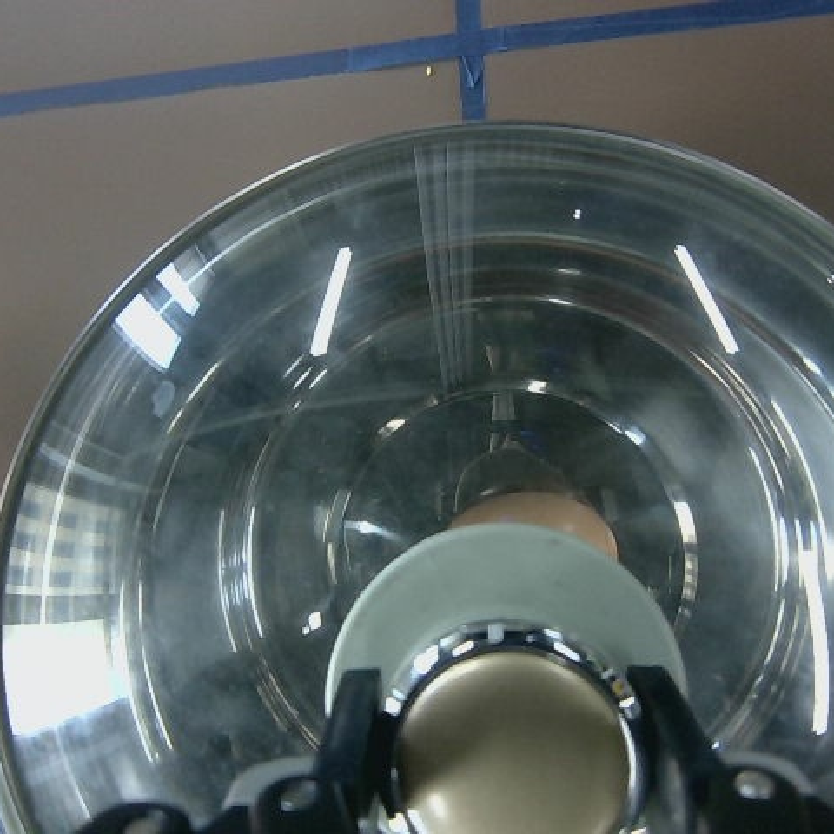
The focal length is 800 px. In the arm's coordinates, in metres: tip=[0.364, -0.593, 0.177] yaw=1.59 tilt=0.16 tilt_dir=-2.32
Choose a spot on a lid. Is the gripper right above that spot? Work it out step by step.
Lid: at (412, 304)
Going straight down, the gripper lands at: (502, 713)
Error right in the image ~ -0.030 m
Error up in the image ~ 0.095 m
Image right, in the arm's axes = (cos(yaw), sin(yaw)) = (cos(1.59), sin(1.59)) = (-0.019, 1.000)
Image up, in the arm's axes = (-sin(yaw), cos(yaw)) = (-1.000, -0.019)
Move = error right * image right + error up * image up = -0.030 * (-0.019, 1.000) + 0.095 * (-1.000, -0.019) = (-0.094, -0.032) m
Target = tip + move = (0.364, -0.593) + (-0.094, -0.032) = (0.270, -0.625) m
Length of the move = sqrt((-0.094)**2 + (-0.032)**2) = 0.099 m
Lined up (within 0.02 m)? 0.099 >= 0.02, so no
